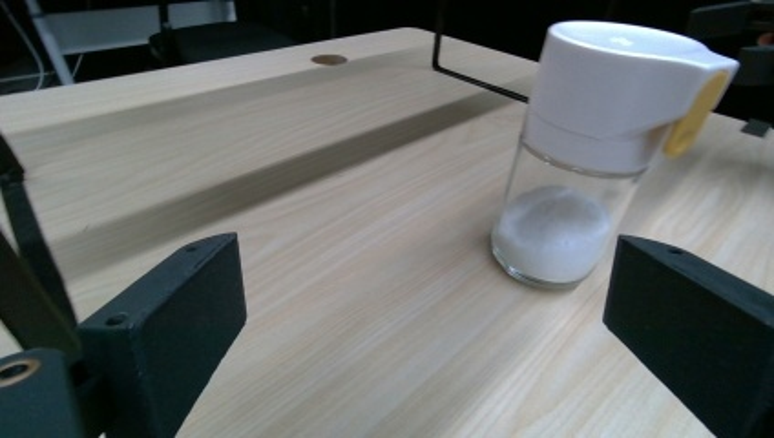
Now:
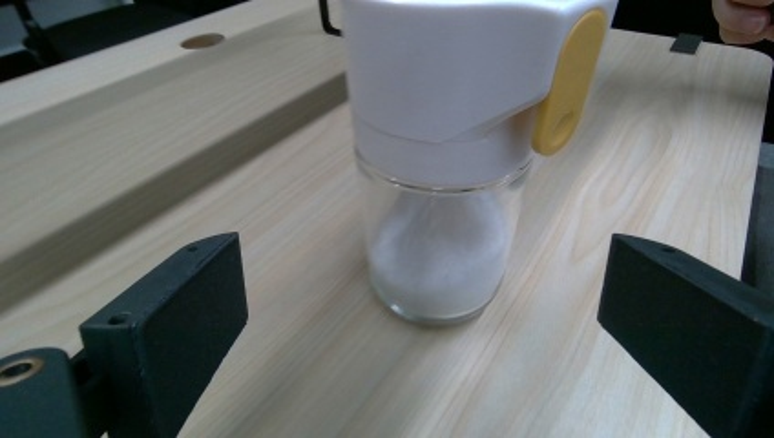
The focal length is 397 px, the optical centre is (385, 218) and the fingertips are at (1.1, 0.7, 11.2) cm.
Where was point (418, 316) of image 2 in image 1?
[530, 278]
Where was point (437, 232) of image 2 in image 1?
[563, 208]
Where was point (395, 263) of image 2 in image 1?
[524, 230]
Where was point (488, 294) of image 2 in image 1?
[585, 271]
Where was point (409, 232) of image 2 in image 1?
[541, 206]
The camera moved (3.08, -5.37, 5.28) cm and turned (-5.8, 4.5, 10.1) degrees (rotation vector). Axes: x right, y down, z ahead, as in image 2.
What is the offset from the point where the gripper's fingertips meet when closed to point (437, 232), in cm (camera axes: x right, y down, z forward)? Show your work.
Same point in image 1: (563, 208)
Lens distortion: small
With the camera's turn undone = (563, 208) rotated by (5.8, -4.5, -10.1) degrees = (521, 141)
Parallax in y = 141 - 232 = -91 px
Pixels from centre = 141 - 218 = -77 px
Depth = (focal length * move down - pixels from centre * move ahead) / parallax = (397 * (-5.37) - (-77) * 5.28) / (-91) = (-2131.89 - (-406.56)) / (-91) = -1725.33 / (-91) = 19.0 cm
Right of the camera = (x - centre x) * depth / focal length = (437 - 385) * 19.0 / 397 = 2.5 cm
Down from the camera = (y - centre y) * depth / focal length = (232 - 218) * 19.0 / 397 = 0.7 cm
Offset = (right, down, depth) - fingertips = (2.5, 0.7, 19.0) - (1.1, 0.7, 11.2) = (1.4, 0.0, 7.8) cm
Between the fingers? no
